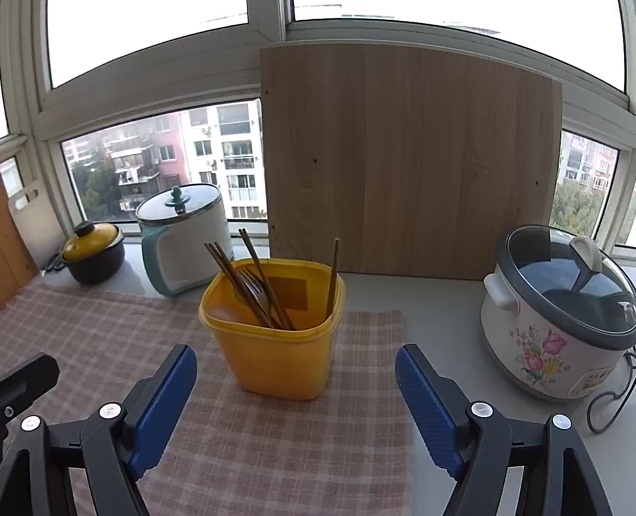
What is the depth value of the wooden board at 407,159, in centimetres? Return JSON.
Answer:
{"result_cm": 47.0}
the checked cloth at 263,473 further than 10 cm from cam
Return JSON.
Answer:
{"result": true}
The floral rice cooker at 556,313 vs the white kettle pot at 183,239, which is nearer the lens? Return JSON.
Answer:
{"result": "floral rice cooker"}
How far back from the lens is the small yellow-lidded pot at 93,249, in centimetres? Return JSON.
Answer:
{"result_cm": 51.4}
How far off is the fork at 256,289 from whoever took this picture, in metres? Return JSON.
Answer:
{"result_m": 0.346}
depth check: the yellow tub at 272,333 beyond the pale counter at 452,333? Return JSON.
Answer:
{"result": false}
